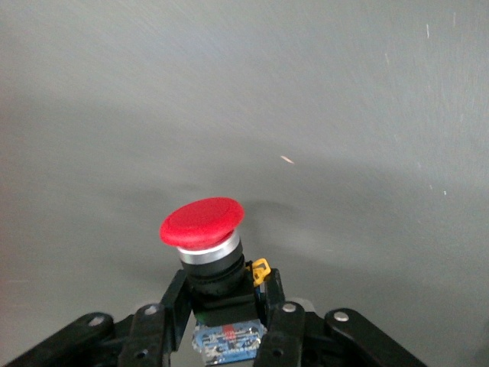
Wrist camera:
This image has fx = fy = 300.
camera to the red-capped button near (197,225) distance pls Approximately 13.2 cm
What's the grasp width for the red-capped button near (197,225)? Approximately 4.0 cm
